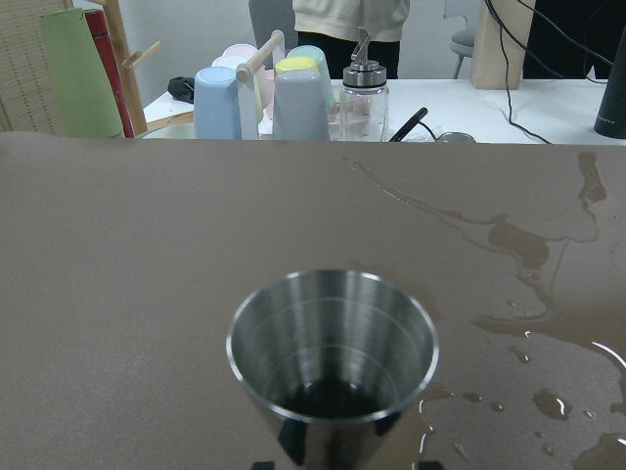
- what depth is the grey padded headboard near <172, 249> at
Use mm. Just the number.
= Can't see any grey padded headboard
